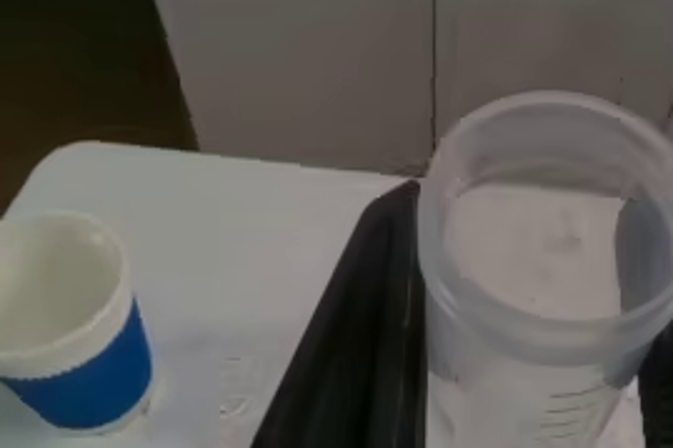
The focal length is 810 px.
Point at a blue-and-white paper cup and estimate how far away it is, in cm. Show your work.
Pixel: (48, 319)
Edges: (4, 384), (119, 245)
Size in pixels = sqrt((119 - 4)**2 + (384 - 245)**2) = 180 px
True size ~ 7.3 cm
Distance from the camera = focal length * true size / size in pixels = 810 * 7.3 / 180 = 32.9 cm
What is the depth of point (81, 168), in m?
0.506
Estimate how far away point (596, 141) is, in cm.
10.2
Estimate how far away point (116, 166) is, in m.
0.508
